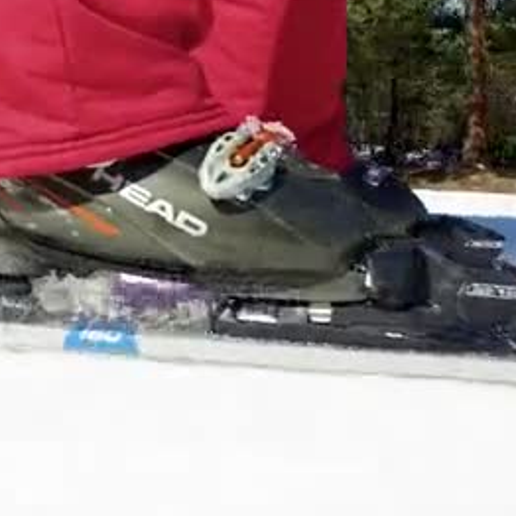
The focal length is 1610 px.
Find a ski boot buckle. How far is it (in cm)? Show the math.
Position in the image: (245, 160)
Edge pixels: (205, 192), (284, 127)
Size in the image = √((284 − 205)² + (192 − 127)²) = 102 px
Actual size ≈ 5.5 cm
Depth = focal length × actual size ÷ size in the image = 1610 × 5.5 ÷ 102 = 86.8 cm
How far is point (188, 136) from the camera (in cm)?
87.0
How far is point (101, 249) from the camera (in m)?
0.871
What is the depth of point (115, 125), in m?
0.869
